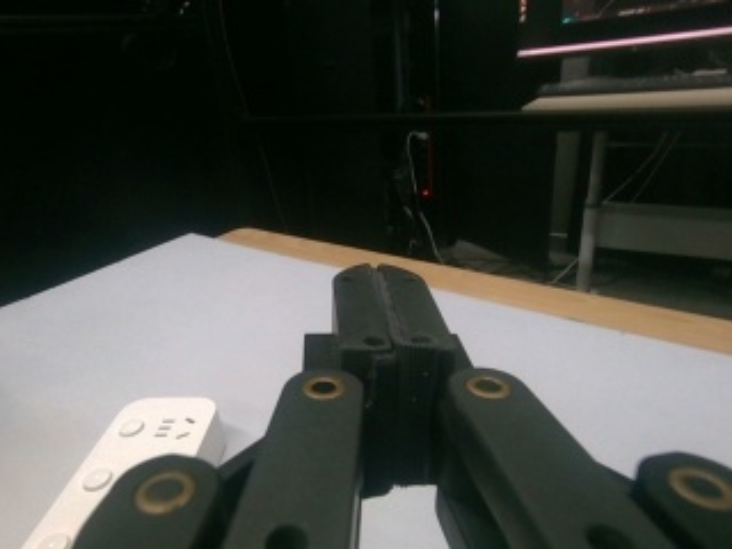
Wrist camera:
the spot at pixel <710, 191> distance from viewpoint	1.825 meters
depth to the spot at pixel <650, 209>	1.718 meters
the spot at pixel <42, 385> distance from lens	0.393 meters
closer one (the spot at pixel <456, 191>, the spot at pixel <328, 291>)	the spot at pixel <328, 291>
